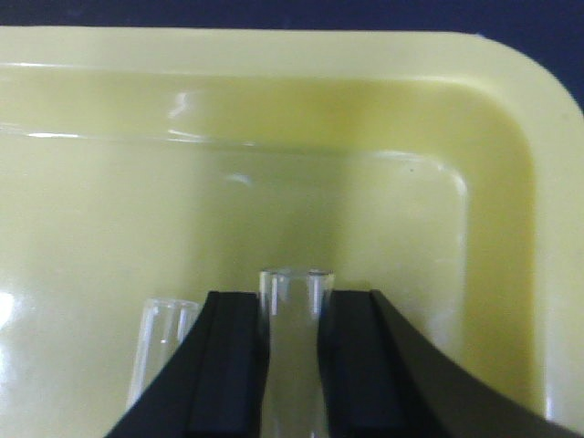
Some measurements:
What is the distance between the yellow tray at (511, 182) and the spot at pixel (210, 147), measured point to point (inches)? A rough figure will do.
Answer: 4 inches
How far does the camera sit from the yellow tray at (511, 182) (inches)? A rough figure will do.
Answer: 5 inches
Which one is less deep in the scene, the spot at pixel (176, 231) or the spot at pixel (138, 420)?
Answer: the spot at pixel (138, 420)
